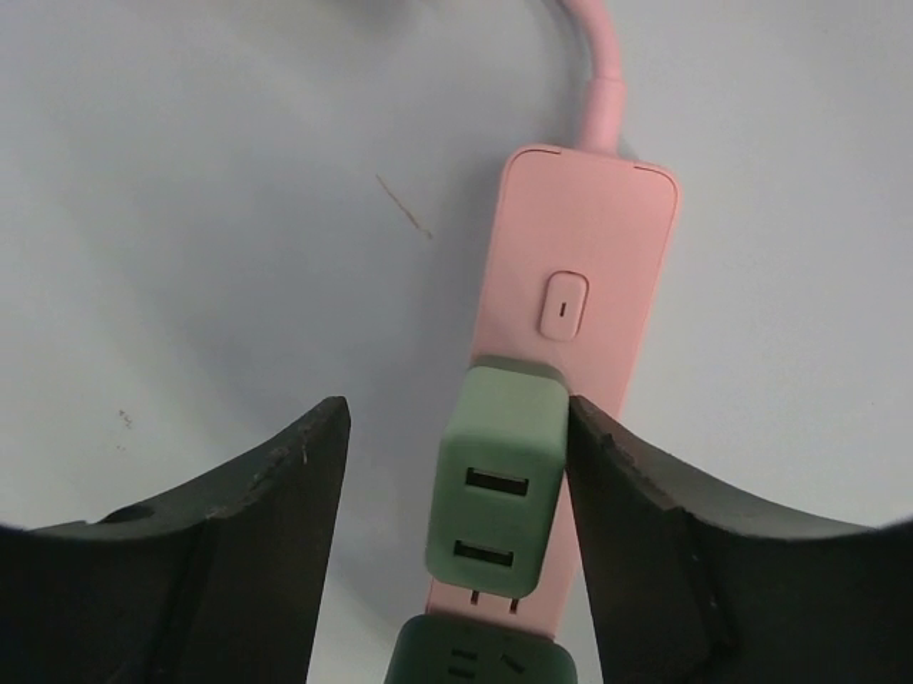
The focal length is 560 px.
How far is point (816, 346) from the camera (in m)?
0.159
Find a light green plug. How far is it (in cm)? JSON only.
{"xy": [500, 492], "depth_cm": 11.0}
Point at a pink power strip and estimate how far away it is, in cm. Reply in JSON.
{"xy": [585, 242], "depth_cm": 13.5}
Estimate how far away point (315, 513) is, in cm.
11.8
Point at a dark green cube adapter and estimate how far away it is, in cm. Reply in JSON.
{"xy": [478, 660], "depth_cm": 16.1}
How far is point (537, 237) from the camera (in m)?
0.136
